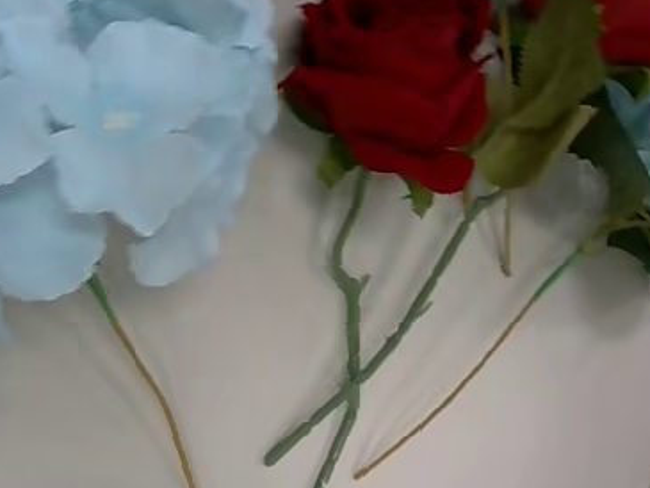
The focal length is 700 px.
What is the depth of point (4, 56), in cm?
15.8
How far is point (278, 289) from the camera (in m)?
0.327
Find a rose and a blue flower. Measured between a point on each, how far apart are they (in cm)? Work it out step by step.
Rose: pixel (394, 72), depth ~ 24.4 cm
Blue flower: pixel (48, 89), depth ~ 16.6 cm
Offset across the image ~ 9.9 cm
Depth offset = 24.4 - 16.6 = 7.8 cm
Distance = sqrt(offset across the image**2 + depth offset**2) = sqrt(9.9**2 + 7.8**2) = 12.6 cm
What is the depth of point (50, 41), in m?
0.172
